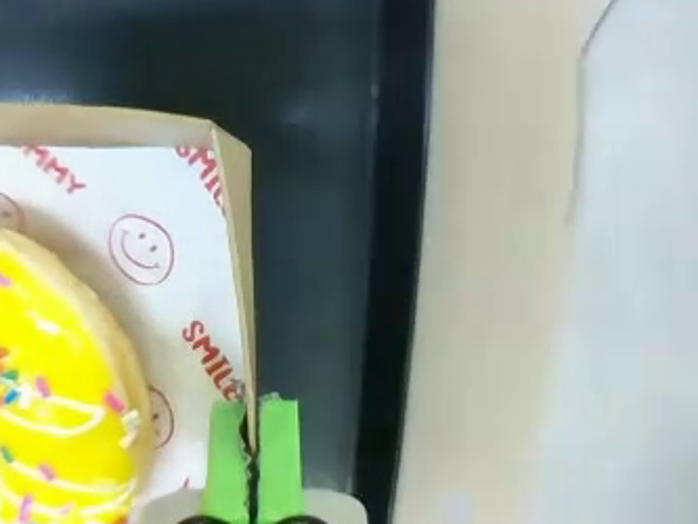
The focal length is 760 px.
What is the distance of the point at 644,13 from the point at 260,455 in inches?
51.89

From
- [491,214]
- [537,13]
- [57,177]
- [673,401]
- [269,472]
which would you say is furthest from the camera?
[673,401]

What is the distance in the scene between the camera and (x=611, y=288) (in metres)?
1.378

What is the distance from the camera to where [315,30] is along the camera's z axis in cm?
32.6

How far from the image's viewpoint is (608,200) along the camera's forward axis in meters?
1.325

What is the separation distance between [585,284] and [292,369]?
1098mm

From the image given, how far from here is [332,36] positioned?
32.8cm

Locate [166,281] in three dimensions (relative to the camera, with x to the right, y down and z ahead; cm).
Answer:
(-3.9, 0.4, 16.1)

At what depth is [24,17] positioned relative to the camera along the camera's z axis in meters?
0.305

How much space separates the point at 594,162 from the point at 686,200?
22.2 cm

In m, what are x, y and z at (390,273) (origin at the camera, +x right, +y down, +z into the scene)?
(0.020, 0.005, 0.354)

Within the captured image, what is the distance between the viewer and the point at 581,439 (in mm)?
1471

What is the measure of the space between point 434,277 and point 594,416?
47.86 inches

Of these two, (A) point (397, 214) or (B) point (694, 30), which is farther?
(B) point (694, 30)

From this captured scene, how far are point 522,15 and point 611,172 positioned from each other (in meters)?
1.049

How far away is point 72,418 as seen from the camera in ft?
0.515

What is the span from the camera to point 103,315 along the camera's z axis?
15.6 cm

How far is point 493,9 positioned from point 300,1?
0.090 m

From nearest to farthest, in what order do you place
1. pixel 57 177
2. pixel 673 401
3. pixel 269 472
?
pixel 269 472, pixel 57 177, pixel 673 401

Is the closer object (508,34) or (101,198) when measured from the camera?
(101,198)

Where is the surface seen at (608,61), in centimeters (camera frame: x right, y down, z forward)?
(46.0, -34.1, 124.8)

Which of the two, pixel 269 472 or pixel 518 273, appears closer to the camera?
pixel 269 472

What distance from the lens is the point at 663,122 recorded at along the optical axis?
4.260 feet
